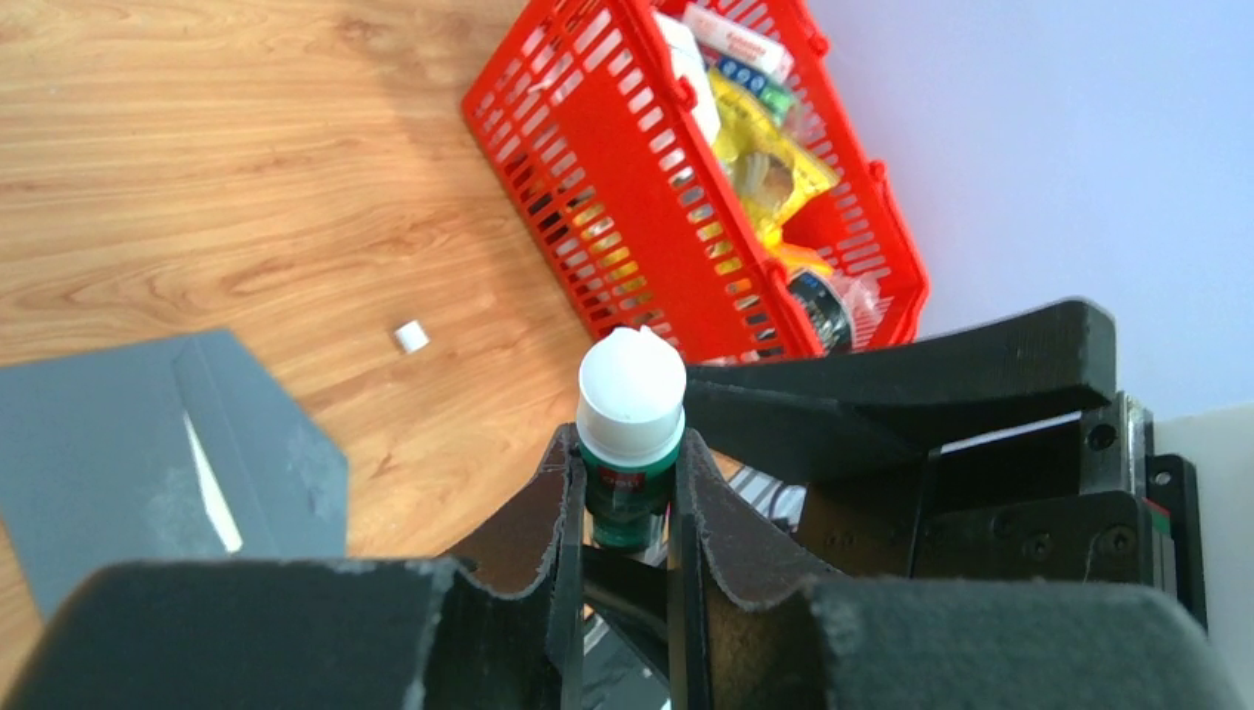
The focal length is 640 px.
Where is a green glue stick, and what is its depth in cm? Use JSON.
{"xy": [633, 376], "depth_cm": 10.1}
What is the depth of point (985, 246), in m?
0.696
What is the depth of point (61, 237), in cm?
37.2
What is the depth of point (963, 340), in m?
0.141
